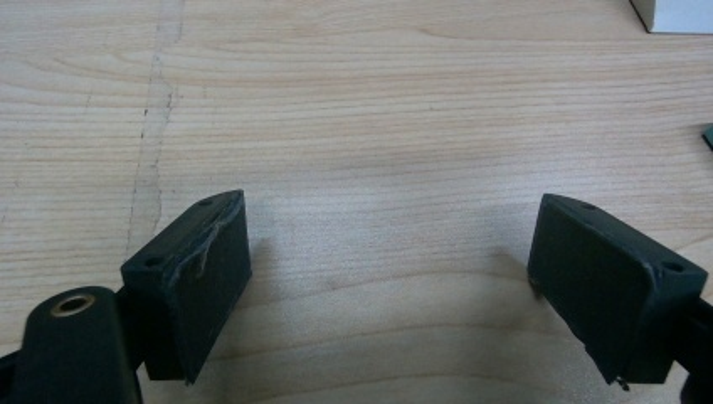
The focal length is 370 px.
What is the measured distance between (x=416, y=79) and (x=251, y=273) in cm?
9.0

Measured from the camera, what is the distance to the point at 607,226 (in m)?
0.07

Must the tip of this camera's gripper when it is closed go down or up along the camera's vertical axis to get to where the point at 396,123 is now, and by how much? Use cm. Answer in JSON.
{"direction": "up", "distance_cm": 3.5}

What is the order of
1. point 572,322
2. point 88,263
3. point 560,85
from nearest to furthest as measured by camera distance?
point 572,322
point 88,263
point 560,85

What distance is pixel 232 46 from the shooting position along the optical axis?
0.14 metres

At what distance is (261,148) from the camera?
0.401ft

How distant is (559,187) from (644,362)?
6.1cm

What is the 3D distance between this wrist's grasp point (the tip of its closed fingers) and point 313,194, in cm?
2.5

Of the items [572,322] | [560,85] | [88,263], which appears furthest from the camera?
[560,85]

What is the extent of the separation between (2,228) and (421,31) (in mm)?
159

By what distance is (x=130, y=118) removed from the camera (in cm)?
12.9

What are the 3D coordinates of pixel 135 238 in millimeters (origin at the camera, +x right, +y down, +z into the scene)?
(-66, 11, 108)

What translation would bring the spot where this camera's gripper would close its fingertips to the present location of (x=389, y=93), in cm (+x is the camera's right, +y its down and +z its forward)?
(0.2, -4.7, 1.9)

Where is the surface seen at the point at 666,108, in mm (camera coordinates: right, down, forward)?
(110, -34, 129)

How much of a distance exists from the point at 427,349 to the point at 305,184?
0.197 feet

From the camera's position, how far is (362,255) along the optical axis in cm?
10.5

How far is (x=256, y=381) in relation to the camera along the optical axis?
91mm

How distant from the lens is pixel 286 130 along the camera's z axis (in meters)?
0.13

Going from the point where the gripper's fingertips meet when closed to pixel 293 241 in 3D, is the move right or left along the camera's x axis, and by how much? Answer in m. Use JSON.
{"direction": "left", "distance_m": 0.028}

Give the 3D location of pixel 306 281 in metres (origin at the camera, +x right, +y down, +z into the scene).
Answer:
(-0.014, 0.022, 0.102)

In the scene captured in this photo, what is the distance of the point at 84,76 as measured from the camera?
0.453ft

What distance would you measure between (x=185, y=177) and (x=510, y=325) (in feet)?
0.35

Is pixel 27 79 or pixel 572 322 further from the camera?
pixel 27 79

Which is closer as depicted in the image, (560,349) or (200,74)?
(560,349)

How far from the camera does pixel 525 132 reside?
125 millimetres

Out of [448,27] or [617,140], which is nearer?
[617,140]

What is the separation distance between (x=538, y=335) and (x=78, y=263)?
0.13 metres
